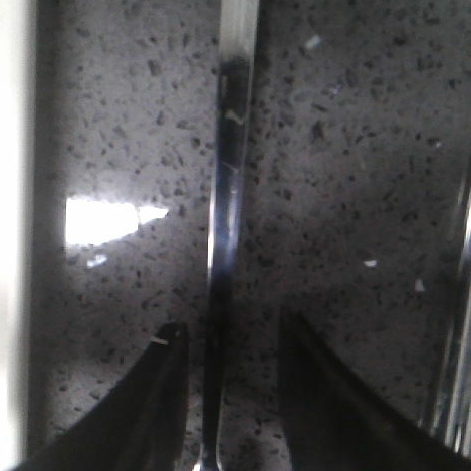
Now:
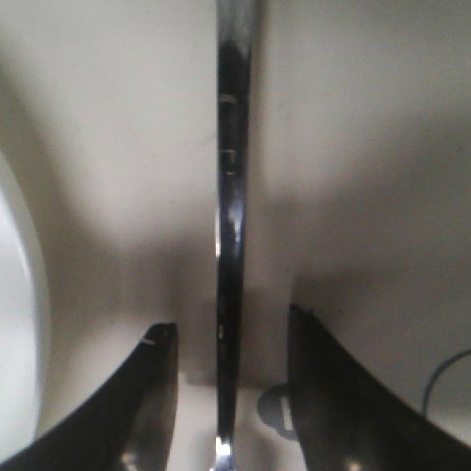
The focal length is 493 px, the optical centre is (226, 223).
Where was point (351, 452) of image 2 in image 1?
on the gripper
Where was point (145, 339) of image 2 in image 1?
on the gripper
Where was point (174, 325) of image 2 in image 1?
on the gripper
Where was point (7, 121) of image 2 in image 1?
out of view
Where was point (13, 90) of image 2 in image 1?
out of view
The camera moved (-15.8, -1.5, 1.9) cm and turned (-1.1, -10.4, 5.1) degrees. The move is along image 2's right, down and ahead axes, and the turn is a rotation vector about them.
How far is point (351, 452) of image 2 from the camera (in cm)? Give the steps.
In image 1: it moves with the camera, so can't triangulate
Depth ≈ 6.9 cm
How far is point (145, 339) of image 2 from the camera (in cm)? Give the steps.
In image 1: it moves with the camera, so can't triangulate
Depth ≈ 10.2 cm
